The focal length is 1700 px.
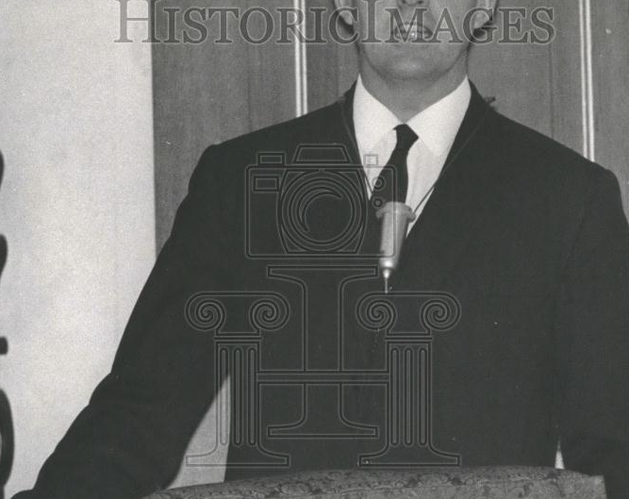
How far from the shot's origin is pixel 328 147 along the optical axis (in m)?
4.57

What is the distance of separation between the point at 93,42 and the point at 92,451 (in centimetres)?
110

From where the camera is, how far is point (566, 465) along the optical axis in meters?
4.36

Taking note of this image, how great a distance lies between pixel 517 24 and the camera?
181 inches

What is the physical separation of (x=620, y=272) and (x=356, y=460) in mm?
854

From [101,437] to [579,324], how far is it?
127 cm

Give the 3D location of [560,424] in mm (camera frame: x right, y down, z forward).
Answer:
(631, 450, 4377)

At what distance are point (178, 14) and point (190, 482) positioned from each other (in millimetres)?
1261

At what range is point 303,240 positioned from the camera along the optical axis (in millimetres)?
4512

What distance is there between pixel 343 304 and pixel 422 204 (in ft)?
1.11

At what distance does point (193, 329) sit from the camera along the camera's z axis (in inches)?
177

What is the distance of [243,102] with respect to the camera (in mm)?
4616

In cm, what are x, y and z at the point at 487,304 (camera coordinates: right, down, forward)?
(45, 14, 443)

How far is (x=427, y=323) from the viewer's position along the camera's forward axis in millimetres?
4436

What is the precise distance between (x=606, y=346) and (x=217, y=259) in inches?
41.3

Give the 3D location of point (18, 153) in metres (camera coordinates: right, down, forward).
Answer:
(-0.80, -0.26, 4.59)

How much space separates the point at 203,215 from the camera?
4.57m

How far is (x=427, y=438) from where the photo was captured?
14.3ft
